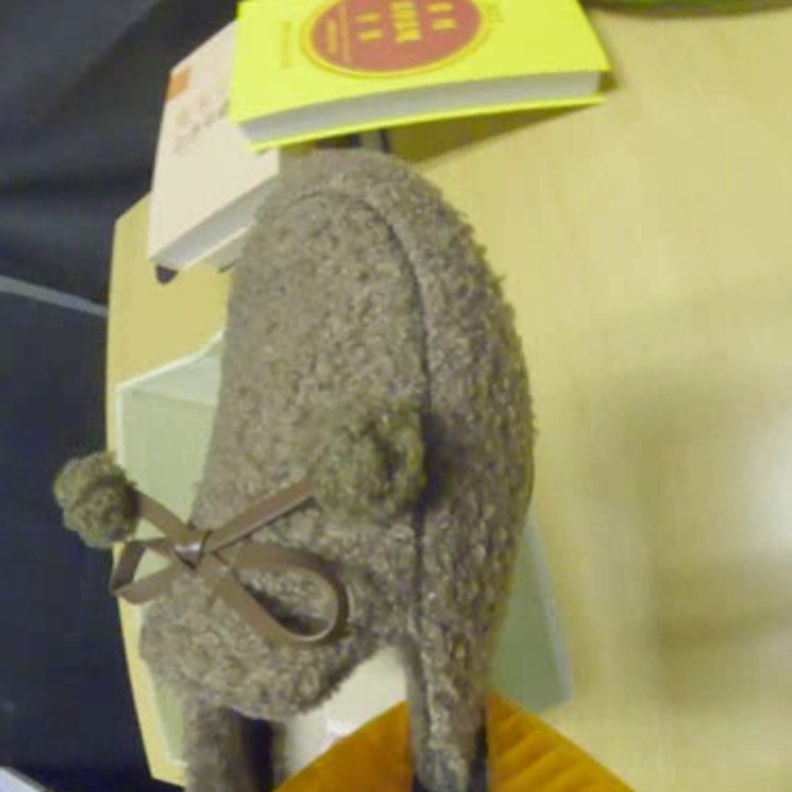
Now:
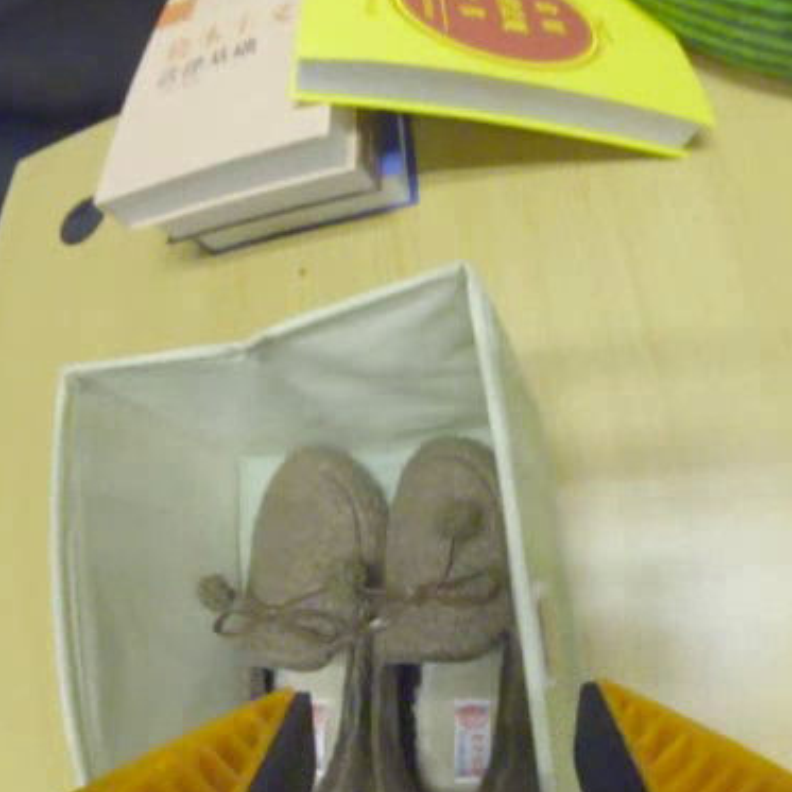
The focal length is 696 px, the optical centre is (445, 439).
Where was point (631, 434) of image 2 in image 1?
[578, 364]
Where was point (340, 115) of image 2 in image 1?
[290, 152]
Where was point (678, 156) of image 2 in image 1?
[595, 102]
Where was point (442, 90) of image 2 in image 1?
[359, 111]
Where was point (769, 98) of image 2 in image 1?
[672, 24]
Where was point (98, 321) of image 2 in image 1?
[194, 341]
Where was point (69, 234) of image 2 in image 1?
[161, 274]
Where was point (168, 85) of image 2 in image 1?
[181, 150]
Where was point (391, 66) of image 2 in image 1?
[309, 107]
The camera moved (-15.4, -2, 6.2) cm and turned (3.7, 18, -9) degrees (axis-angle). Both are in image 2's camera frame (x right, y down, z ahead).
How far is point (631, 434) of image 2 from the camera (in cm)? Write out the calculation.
Match in image 1: (578, 364)
Lens distortion: too large to triangulate
Estimated depth ≈ 38.5 cm
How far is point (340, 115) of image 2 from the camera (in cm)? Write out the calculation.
Match in image 1: (290, 152)
Lens distortion: too large to triangulate
Estimated depth ≈ 37.2 cm
